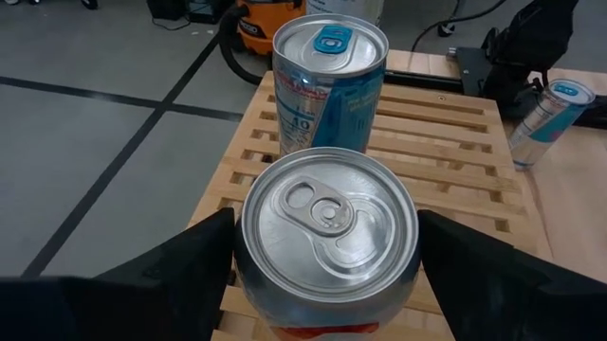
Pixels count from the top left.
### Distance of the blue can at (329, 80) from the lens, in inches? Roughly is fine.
5 in or so.

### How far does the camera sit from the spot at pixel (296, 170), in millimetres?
About 107 mm from the camera.

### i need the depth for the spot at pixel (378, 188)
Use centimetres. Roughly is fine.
Around 10 cm.

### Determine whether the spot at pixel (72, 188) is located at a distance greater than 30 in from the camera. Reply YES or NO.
YES.

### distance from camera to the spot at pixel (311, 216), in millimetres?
About 96 mm from the camera.

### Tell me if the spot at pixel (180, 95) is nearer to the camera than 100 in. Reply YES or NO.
YES.

